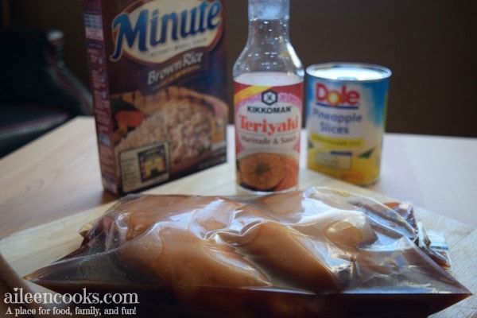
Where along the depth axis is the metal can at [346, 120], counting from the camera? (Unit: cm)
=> 76.1 cm.
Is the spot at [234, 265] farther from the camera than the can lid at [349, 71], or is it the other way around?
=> The can lid at [349, 71].
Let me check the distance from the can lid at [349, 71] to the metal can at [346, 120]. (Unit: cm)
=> 6.2 cm.
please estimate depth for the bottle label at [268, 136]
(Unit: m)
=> 0.727 m.
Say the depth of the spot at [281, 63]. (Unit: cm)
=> 75.0 cm.
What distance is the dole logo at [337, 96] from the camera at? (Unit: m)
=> 0.757 m.
